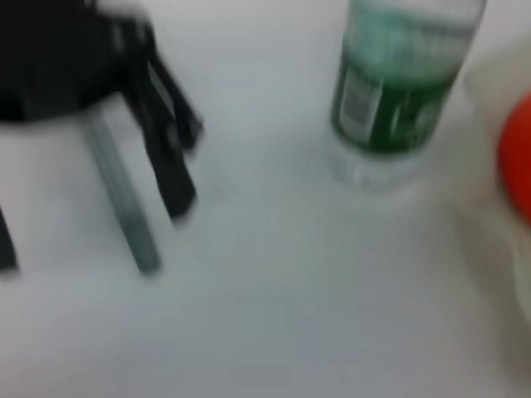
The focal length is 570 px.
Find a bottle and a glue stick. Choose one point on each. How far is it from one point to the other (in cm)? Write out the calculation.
Bottle: pixel (398, 85), depth ≈ 27.2 cm
Glue stick: pixel (127, 214), depth ≈ 32.2 cm
Offset across the image ≈ 15.0 cm
Depth offset = 32.2 - 27.2 = 5.0 cm
Straight-line distance = √(offset across the image² + depth offset²) = √(15.0² + 5.0²) = 15.8 cm
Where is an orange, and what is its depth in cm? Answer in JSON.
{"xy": [523, 157], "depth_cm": 30.0}
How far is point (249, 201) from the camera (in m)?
0.34
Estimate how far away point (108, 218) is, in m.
0.33
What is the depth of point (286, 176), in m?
0.34
